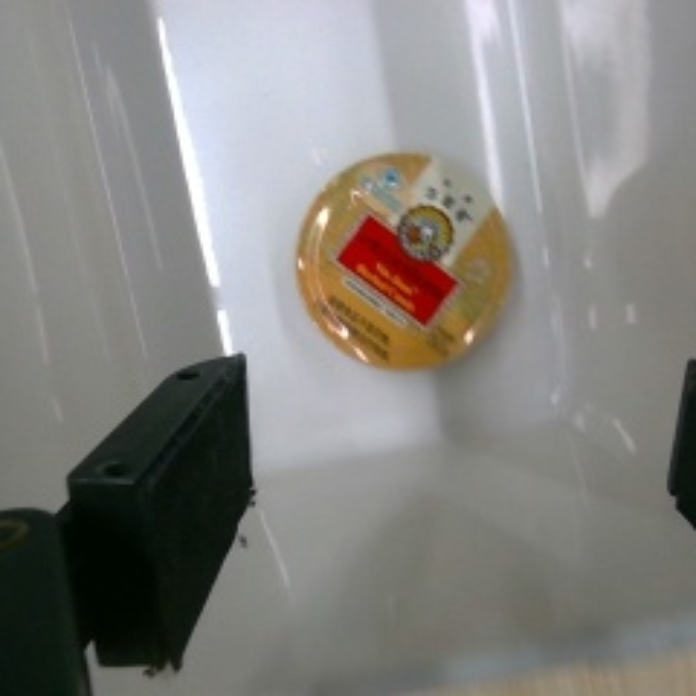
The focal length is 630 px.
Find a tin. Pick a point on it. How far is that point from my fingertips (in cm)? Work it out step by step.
Where the fingertips would meet: pixel (448, 396), depth ≈ 11.2 cm
Tin: pixel (410, 262), depth ≈ 20.0 cm
Forward = object depth - fingertip depth = 20.0 - 11.2 = 8.8 cm
Right of the fingertips ≈ -0.5 cm
Down from the fingertips ≈ -3.6 cm
Total distance = sqrt(forward^2 + right^2 + down^2) = sqrt(8.8^2 + (-0.5)^2 + (-3.6)^2) = 9.5 cm
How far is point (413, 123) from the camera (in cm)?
22.2
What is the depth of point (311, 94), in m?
0.218
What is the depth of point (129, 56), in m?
0.213
